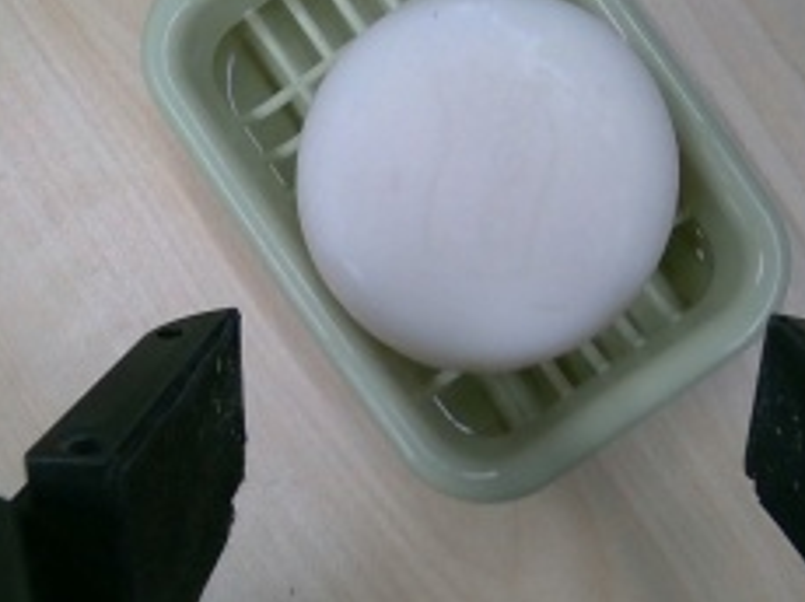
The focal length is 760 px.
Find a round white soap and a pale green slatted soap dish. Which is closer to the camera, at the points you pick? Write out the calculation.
Round white soap: at (488, 169), depth ≈ 12.3 cm
Pale green slatted soap dish: at (712, 215), depth ≈ 14.9 cm
Compare the depths: 12.3 < 14.9
Answer: round white soap
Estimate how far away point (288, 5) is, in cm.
15.9
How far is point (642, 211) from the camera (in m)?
0.122
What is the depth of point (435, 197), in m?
0.123
